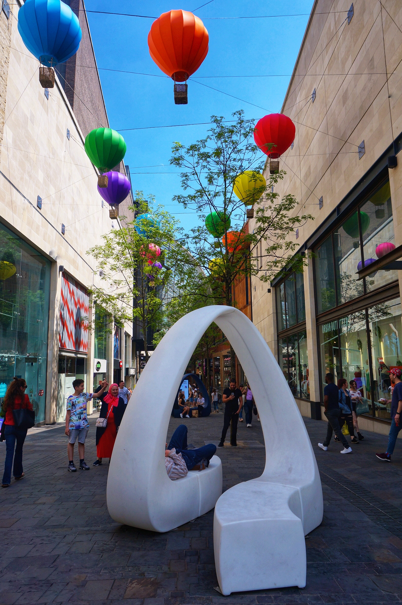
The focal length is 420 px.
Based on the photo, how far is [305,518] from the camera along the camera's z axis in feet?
15.2

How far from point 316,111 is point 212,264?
775cm

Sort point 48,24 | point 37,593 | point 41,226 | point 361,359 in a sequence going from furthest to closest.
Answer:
point 41,226 > point 361,359 > point 48,24 > point 37,593

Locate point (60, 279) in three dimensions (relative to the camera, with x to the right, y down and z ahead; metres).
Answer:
(-6.08, -1.01, 18.11)

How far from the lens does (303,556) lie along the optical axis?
355 centimetres

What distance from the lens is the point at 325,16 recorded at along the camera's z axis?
15859 mm

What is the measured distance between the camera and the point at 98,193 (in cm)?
2728

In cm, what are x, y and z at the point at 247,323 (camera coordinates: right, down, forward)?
(68, 30, 609)

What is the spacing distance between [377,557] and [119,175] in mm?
18385

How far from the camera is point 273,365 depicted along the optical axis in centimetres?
601

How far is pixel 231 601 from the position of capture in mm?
3326

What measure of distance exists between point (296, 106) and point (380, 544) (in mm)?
19545

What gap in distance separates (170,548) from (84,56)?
97.8 feet

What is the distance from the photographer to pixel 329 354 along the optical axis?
1620 cm

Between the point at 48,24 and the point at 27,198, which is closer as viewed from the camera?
the point at 48,24

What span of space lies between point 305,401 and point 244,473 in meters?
12.2

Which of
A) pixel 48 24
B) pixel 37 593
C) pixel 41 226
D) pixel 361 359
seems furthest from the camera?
pixel 41 226

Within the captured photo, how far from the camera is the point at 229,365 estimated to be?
43125 millimetres

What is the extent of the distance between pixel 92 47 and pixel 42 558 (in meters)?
33.5

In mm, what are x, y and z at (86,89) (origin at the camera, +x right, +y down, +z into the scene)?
(-7366, -13681, 26922)

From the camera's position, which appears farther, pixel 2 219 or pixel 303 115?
pixel 303 115

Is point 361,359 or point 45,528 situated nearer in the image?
point 45,528

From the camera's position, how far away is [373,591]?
3.40 metres
